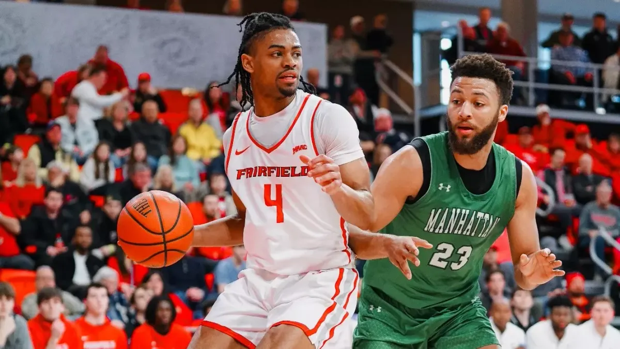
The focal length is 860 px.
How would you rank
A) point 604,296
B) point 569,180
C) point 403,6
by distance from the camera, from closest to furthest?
point 604,296 < point 569,180 < point 403,6

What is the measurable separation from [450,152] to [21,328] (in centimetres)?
459

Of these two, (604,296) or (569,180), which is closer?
(604,296)

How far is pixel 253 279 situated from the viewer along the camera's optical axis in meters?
3.84

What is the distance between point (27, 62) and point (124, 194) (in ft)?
8.29

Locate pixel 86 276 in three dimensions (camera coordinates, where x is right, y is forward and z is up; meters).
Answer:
(-2.18, 8.34, -1.00)

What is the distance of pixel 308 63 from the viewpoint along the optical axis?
39.9 ft

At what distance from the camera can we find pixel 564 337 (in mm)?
8656

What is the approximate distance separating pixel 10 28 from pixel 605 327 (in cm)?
786

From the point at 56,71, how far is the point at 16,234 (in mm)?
3240

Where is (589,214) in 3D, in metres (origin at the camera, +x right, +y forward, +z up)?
(3.67, 11.23, -0.52)

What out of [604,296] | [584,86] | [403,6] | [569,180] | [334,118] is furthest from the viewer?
[403,6]

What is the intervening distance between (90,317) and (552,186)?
7.05m

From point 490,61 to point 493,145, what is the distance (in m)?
0.43

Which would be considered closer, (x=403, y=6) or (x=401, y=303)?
(x=401, y=303)

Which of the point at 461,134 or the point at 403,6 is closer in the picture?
the point at 461,134

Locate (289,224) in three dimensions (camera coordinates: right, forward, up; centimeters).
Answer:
(-9, 377, -22)

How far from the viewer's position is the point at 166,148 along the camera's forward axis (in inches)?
393

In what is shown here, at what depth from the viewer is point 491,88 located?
4.18 m

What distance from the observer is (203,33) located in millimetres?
11859

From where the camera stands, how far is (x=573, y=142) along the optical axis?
13.5 meters

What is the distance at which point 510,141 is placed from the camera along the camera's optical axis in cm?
1325

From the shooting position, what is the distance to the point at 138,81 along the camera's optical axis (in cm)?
1124
